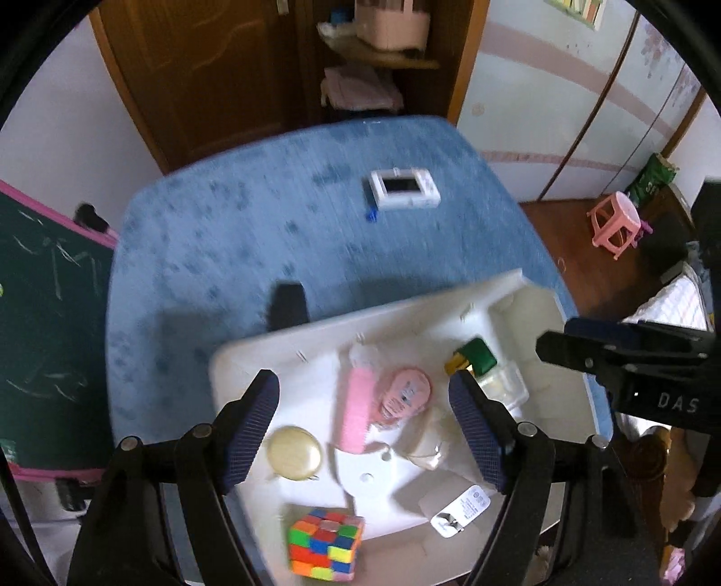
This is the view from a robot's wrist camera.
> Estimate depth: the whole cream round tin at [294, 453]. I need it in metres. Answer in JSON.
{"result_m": 0.23}
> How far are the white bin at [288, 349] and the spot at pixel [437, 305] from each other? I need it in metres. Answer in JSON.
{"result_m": 0.13}
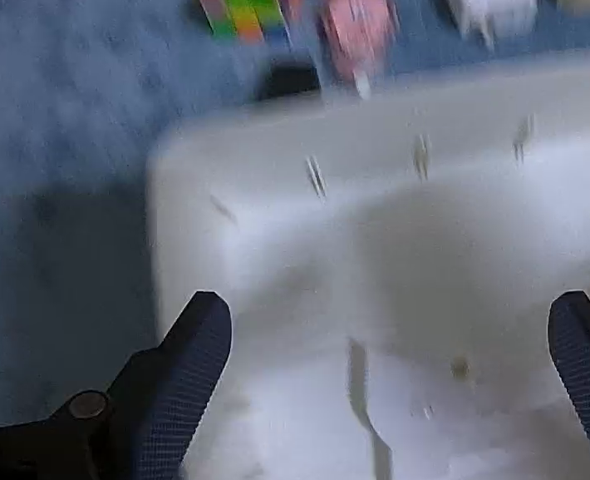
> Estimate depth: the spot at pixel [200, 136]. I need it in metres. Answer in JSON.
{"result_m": 0.21}
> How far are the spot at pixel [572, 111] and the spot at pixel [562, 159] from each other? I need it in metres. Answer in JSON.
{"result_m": 0.04}
